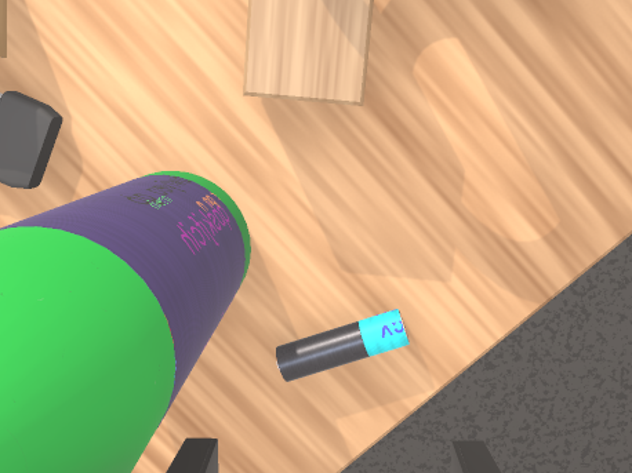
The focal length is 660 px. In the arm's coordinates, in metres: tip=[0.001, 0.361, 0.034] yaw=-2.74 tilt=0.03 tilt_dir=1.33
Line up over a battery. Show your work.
Battery: pixel (341, 345)
Where the gripper would land: (339, 345)
Gap right in the picture ≈ 0.001 m
Gap up in the picture ≈ 0.001 m
Picture right, in the arm's axes = (cos(yaw), sin(yaw)) = (cos(-2.74), sin(-2.74)) = (-0.920, -0.391)
Picture up, in the arm's axes = (-sin(yaw), cos(yaw)) = (0.391, -0.920)
Move = gap right × picture right + gap up × picture up = 0.001 × (-0.920, -0.391) + 0.001 × (0.391, -0.920) = (-0.001, -0.001) m
Target = tip + move = (0.001, 0.361) + (-0.001, -0.001) = (0.000, 0.360) m
Length of the move = √((-0.001)² + (-0.001)²) = 0.001 m
Lined up before moving (within 0.02 m)? 0.001 < 0.02, so yes
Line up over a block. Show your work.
Block: pixel (308, 36)
Where the gripper would land: (339, 345)
Gap right in the picture ≈ -0.010 m
Gap up in the picture ≈ 0.110 m
Picture right, in the arm's axes = (cos(yaw), sin(yaw)) = (cos(-2.74), sin(-2.74)) = (-0.920, -0.391)
Picture up, in the arm's axes = (-sin(yaw), cos(yaw)) = (0.391, -0.920)
Move = gap right × picture right + gap up × picture up = -0.010 × (-0.920, -0.391) + 0.110 × (0.391, -0.920) = (0.052, -0.097) m
Target = tip + move = (0.001, 0.361) + (0.052, -0.097) = (0.053, 0.264) m
Length of the move = √(0.052² + (-0.097)²) = 0.110 m
Lined up before moving (within 0.02 m)? 0.110 ≥ 0.02, so no
